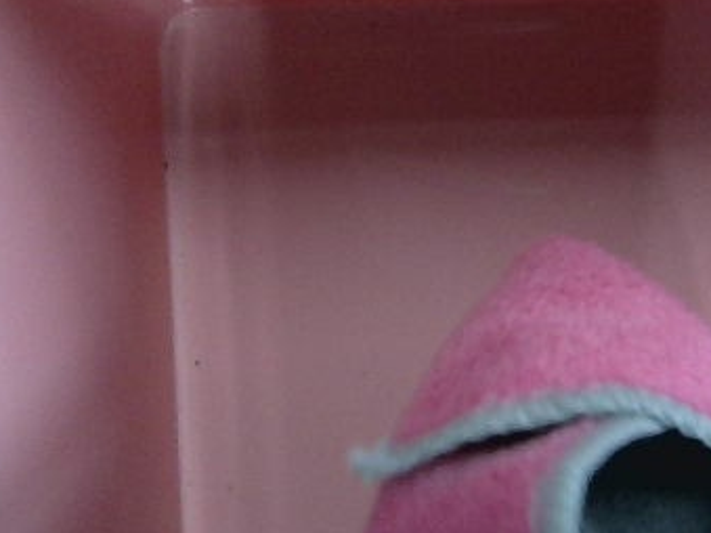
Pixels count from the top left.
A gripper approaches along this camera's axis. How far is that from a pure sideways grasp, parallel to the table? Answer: 80 deg
